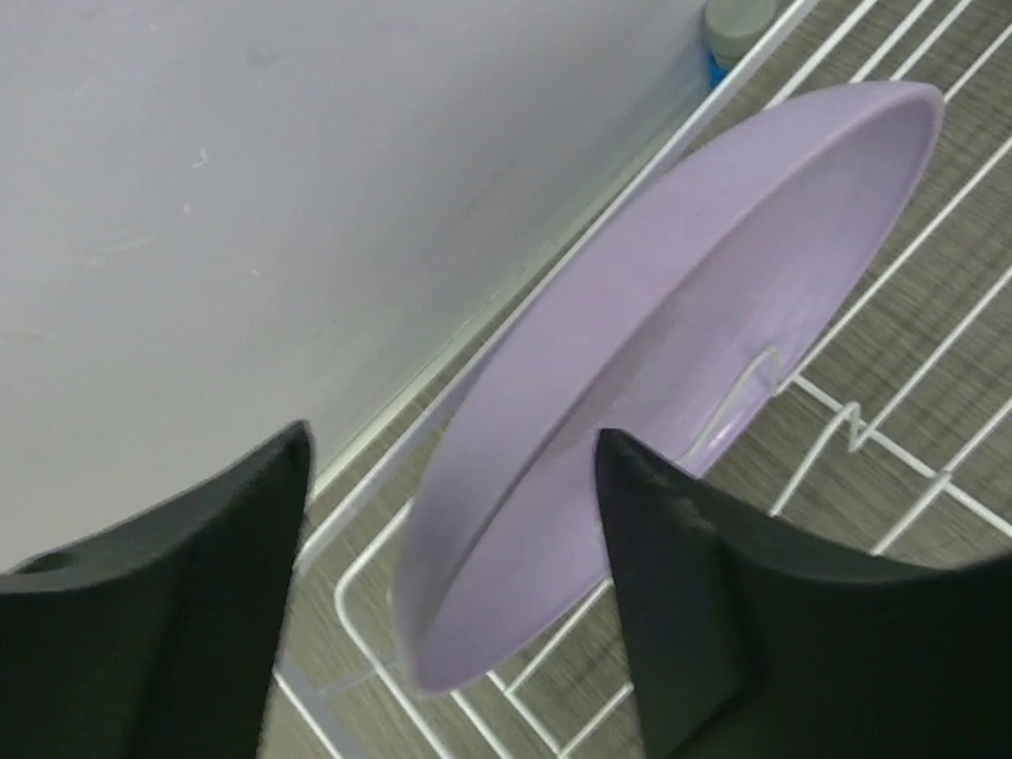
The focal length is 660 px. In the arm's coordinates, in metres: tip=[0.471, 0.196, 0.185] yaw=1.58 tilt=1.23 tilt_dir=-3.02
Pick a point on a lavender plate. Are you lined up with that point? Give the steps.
Lavender plate: at (729, 263)
Going straight down, the gripper lands at: (571, 515)
Offset right in the picture ~ 0.066 m
Offset up in the picture ~ 0.052 m
Picture right, in the arm's axes = (cos(yaw), sin(yaw)) = (cos(1.58), sin(1.58)) = (-0.009, 1.000)
Picture up, in the arm's axes = (-sin(yaw), cos(yaw)) = (-1.000, -0.009)
Move = offset right * picture right + offset up * picture up = 0.066 * (-0.009, 1.000) + 0.052 * (-1.000, -0.009) = (-0.053, 0.066) m
Target = tip + move = (0.471, 0.196) + (-0.053, 0.066) = (0.418, 0.262) m
Distance to move = sqrt((-0.053)**2 + 0.066**2) = 0.085 m
Lined up (within 0.02 m)? 0.085 >= 0.02, so no
